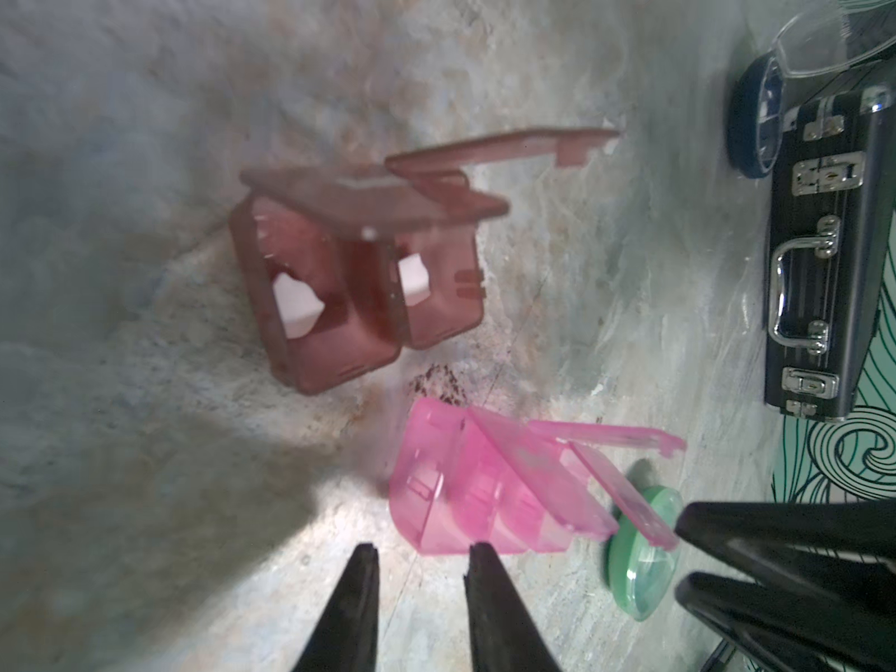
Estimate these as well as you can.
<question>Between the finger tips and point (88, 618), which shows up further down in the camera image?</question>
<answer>point (88, 618)</answer>
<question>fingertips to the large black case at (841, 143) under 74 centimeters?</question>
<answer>yes</answer>
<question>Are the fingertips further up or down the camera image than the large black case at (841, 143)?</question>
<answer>down</answer>
